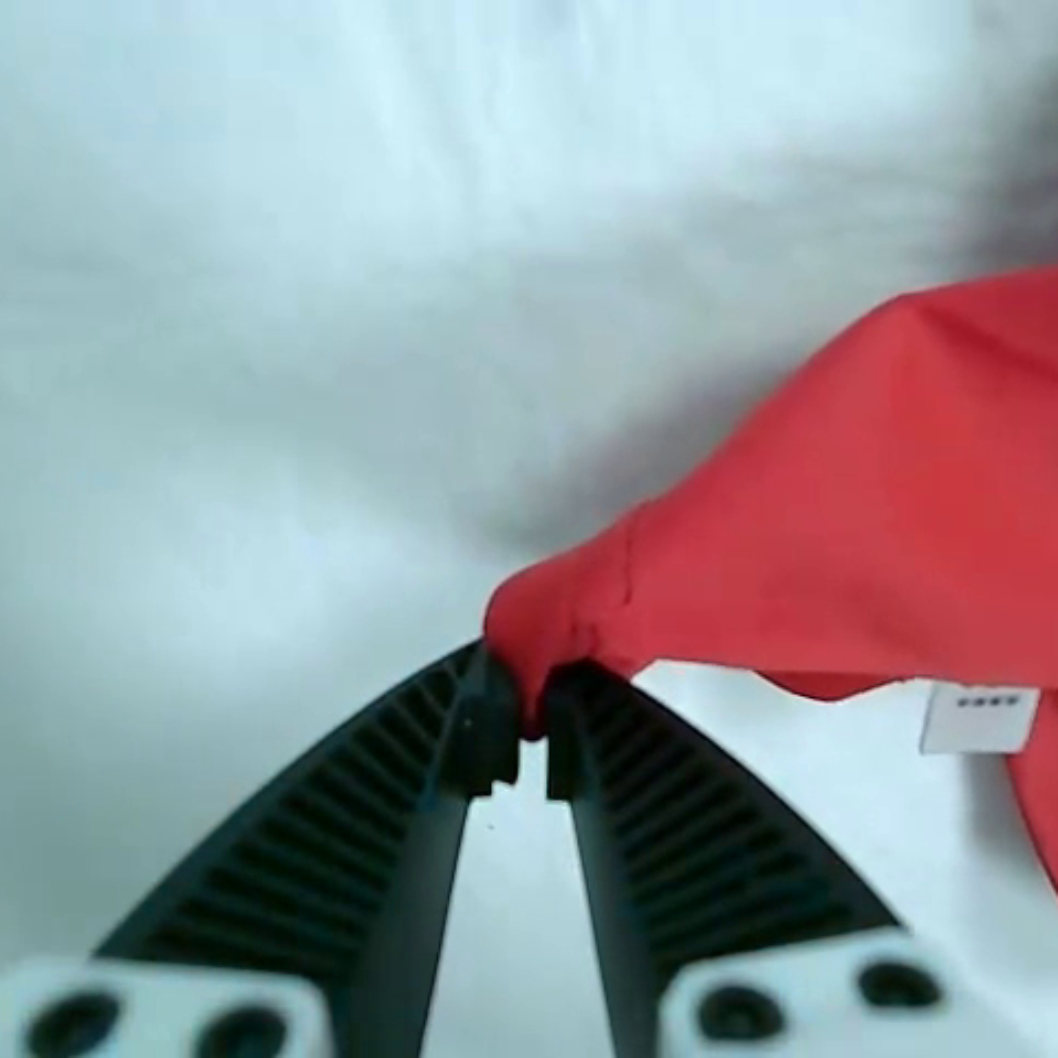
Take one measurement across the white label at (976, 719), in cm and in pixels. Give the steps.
True span ≈ 2.0 cm
Edges: (925, 716), (1033, 724)
Span in pixels = √((1033 − 925)² + (724 − 716)²) = 108 px
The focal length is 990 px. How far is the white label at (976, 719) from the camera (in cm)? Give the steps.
Depth = focal length × true span / span in pixels = 990 × 2.0 / 108 = 18.3 cm
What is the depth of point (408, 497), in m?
0.171
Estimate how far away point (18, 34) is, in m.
0.147
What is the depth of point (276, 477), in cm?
17.0
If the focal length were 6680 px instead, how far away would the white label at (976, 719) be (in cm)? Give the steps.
Depth = focal length × true span / span in pixels = 6680 × 2.0 / 108 = 123.7 cm
